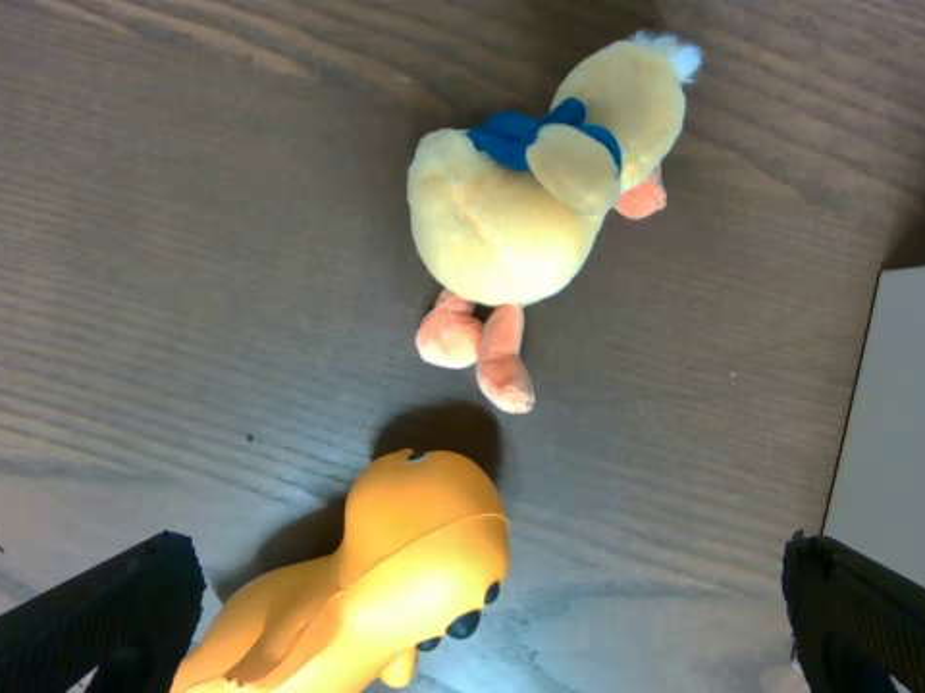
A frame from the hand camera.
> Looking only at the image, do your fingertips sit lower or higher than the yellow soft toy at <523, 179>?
lower
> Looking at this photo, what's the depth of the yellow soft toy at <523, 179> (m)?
~0.207 m
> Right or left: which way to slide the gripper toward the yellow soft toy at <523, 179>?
right
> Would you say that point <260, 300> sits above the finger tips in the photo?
yes
